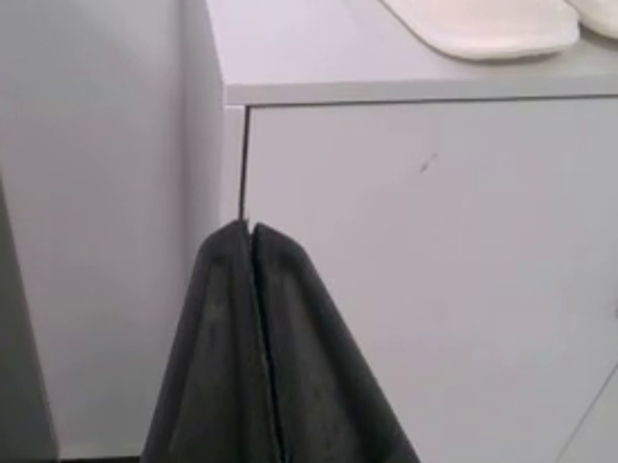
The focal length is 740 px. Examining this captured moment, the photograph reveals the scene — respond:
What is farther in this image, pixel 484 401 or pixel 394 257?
pixel 484 401

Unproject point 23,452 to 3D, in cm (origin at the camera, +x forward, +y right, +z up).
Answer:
(62.1, -25.5, -19.9)

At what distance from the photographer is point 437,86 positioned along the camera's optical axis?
11.60 inches

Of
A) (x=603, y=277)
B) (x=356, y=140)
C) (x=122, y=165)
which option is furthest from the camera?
(x=122, y=165)

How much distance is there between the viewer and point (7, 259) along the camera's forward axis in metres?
0.58

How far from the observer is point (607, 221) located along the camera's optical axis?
0.36 m

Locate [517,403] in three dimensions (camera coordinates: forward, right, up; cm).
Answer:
(45.0, 12.1, -10.2)

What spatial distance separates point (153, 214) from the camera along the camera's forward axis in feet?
2.02

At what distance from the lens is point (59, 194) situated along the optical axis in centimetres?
58.5

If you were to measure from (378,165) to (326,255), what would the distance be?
50 millimetres

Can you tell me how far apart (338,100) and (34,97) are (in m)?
0.32

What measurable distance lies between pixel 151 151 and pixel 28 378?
0.25 m

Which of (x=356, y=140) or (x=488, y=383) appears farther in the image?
(x=488, y=383)

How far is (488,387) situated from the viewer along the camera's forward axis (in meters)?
0.43

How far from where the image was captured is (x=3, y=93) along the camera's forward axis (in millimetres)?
519

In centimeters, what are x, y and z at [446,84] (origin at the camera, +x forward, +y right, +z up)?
(29.5, 5.1, 5.5)

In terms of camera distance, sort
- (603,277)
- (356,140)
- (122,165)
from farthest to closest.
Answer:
1. (122,165)
2. (603,277)
3. (356,140)

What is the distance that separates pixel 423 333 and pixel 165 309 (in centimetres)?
36.1

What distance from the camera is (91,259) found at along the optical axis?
635 millimetres

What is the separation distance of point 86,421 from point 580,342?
0.56 m

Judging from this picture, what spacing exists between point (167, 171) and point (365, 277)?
0.937 feet

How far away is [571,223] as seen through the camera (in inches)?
14.01

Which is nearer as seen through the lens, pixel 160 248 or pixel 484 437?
pixel 484 437
